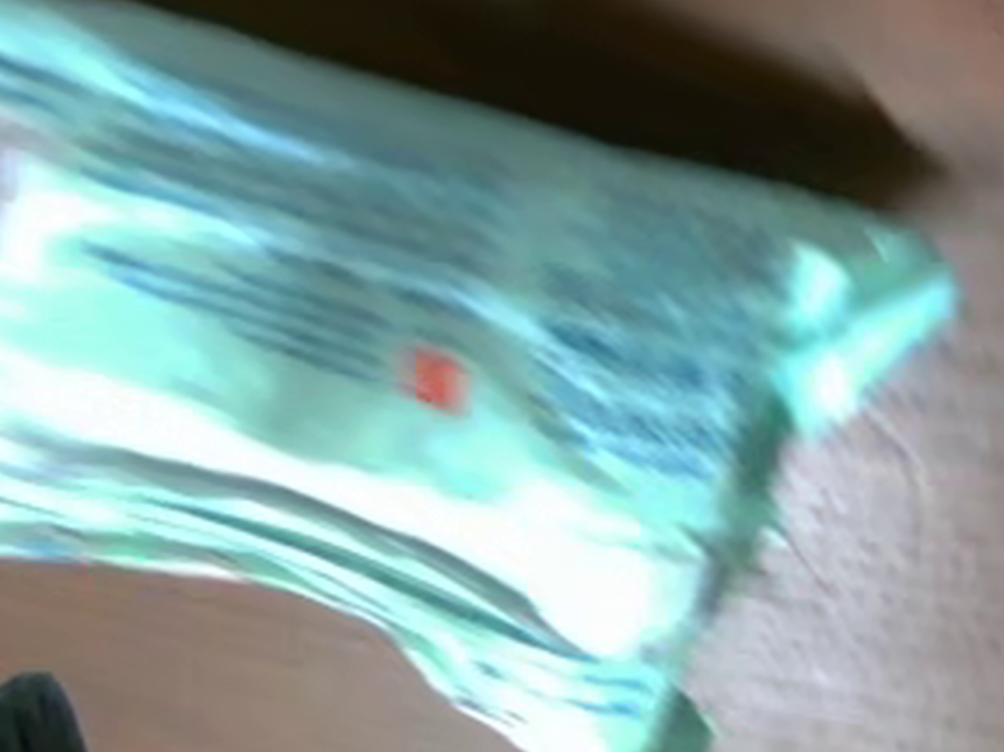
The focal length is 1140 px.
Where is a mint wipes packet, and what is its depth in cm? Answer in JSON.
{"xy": [341, 344], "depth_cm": 11.0}
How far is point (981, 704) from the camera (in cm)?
15.1
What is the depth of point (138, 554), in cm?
12.5
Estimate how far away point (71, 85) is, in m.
0.109
